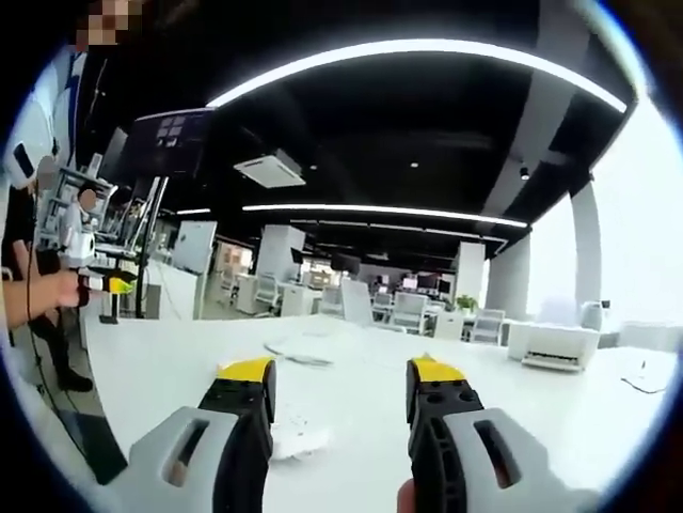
Comparing the point at (487, 279) and the point at (206, 103), the smaller distance from the camera belongs to the point at (206, 103).
Checking the point at (503, 354) against the point at (388, 75), the one with less depth is the point at (503, 354).
The point at (349, 316) is at a depth of 1.49 meters.
